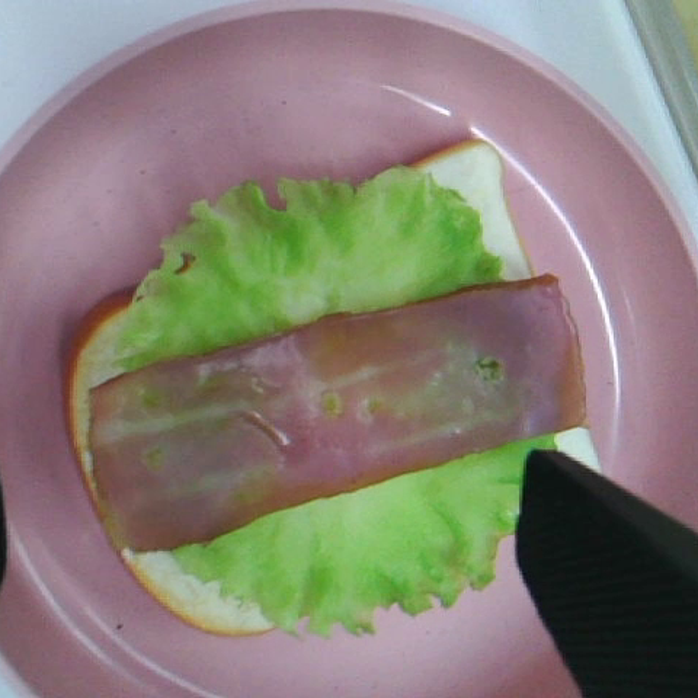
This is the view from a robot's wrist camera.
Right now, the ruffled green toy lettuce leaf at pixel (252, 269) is 71 mm from the gripper tips.
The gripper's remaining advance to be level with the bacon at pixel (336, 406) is 47 mm.
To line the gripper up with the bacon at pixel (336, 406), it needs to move 19 mm right.
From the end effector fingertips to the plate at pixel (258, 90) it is 115 mm.
